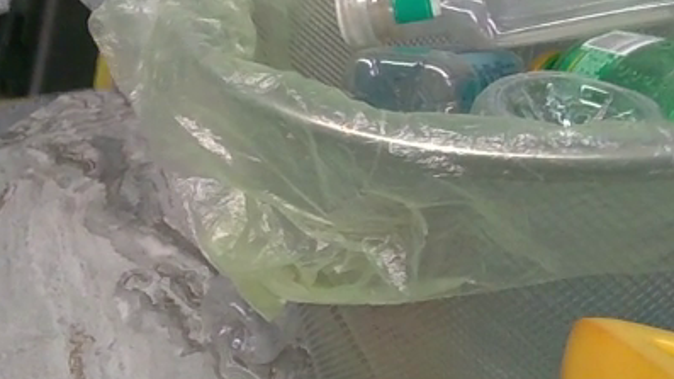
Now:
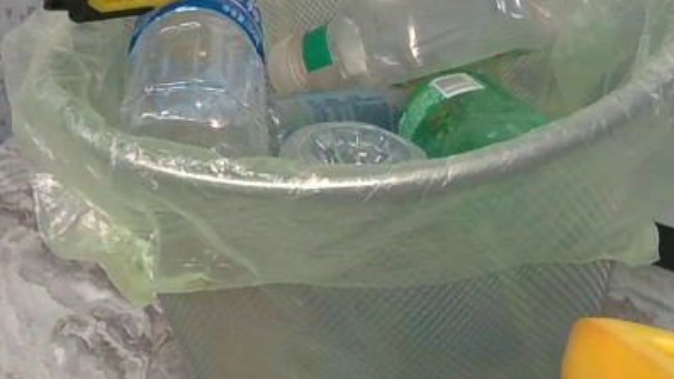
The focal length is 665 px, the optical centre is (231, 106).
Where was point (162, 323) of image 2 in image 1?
[228, 284]
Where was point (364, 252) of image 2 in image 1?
[492, 234]
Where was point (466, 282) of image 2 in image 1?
[608, 275]
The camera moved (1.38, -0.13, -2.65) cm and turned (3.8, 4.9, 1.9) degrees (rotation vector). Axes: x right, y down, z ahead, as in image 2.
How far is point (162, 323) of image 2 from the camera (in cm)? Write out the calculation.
Match in image 1: (228, 284)
Lens distortion: small
Corrected for the turn = (228, 284) rotated by (-3.8, -4.9, -1.9) degrees = (177, 334)
Disparity in x = 177 - 162 = 15 px
Pixels from centre = 177 - 231 = -54 px
Depth = (focal length * move right - pixels from centre * move ahead) / disparity = (665 * 1.38 - (-54) * (-2.65)) / 15 = (917.7 - 143.1) / 15 = 774.6 / 15 = 51.6 cm
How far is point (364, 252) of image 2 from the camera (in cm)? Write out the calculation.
Match in image 1: (492, 234)
Lens distortion: small
Corrected for the turn = (492, 234) rotated by (-3.8, -4.9, -1.9) degrees = (436, 268)
Disparity in x = 436 - 364 = 72 px
Pixels from centre = 436 - 231 = 205 px
Depth = (focal length * move right - pixels from centre * move ahead) / disparity = (665 * 1.38 - 205 * (-2.65)) / 72 = (917.7 - (-543.25)) / 72 = 1460.95 / 72 = 20.3 cm
